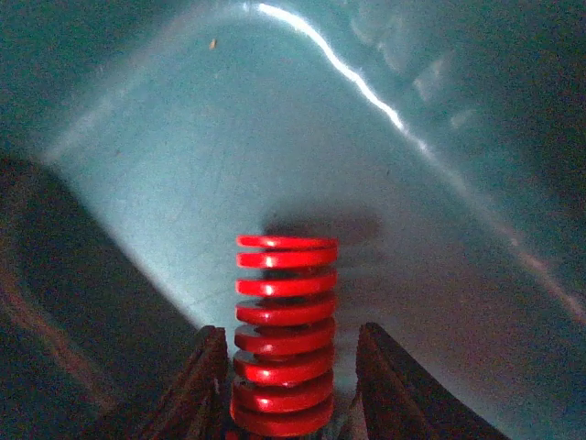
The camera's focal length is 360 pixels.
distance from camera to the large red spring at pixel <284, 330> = 9 centimetres
